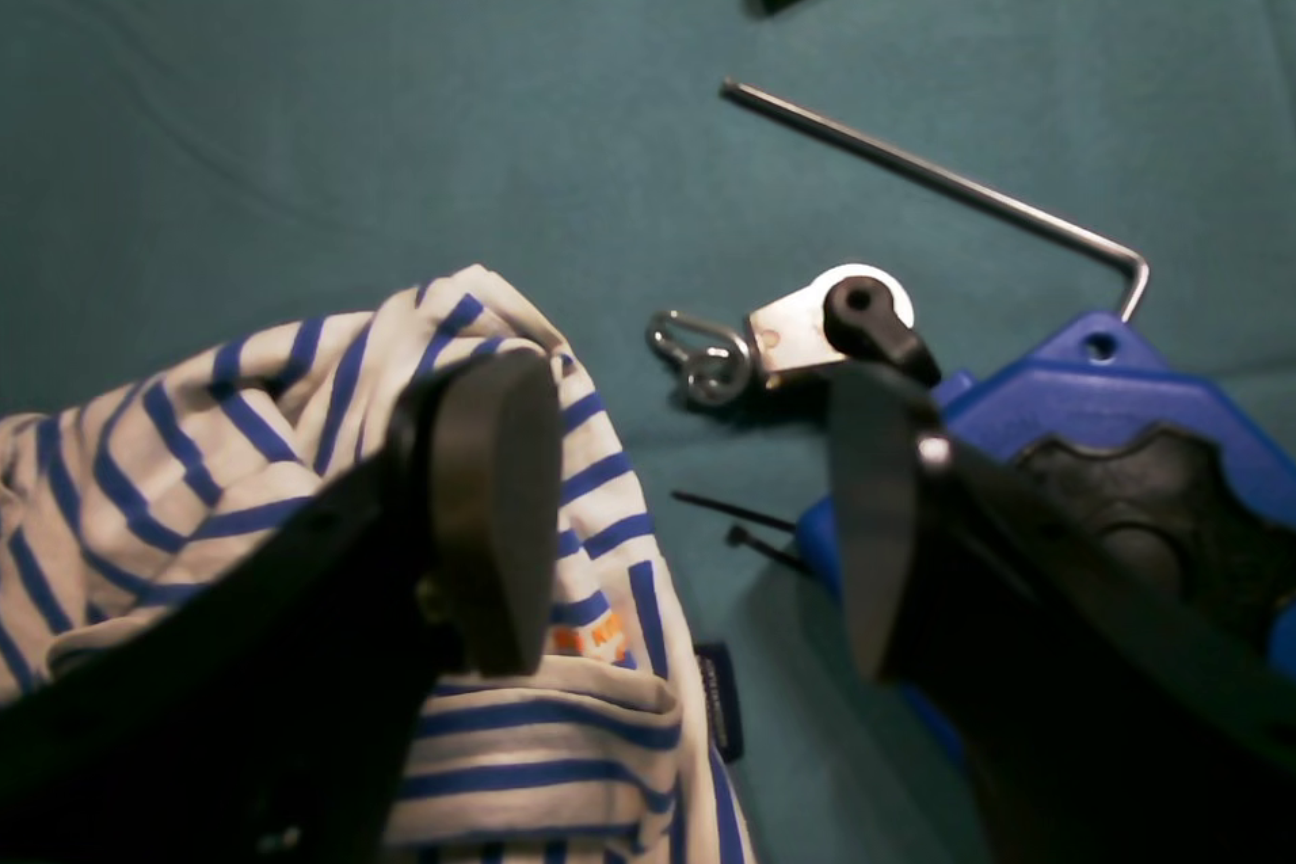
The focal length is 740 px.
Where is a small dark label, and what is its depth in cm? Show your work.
Position in the image: (717, 697)
Opposite edges: (710, 642), (735, 760)
Apparent span = sqrt((735 - 710)**2 + (760 - 642)**2) = 121 px
Real span ~ 3.2 cm
Depth = focal length * real span / apparent span = 740 * 3.2 / 121 = 19.6 cm
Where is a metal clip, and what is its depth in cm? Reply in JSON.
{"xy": [769, 338], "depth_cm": 20.2}
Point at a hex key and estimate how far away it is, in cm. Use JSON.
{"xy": [978, 194], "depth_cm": 22.0}
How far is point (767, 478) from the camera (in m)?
0.213
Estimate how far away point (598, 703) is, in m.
0.172
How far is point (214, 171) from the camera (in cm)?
25.2
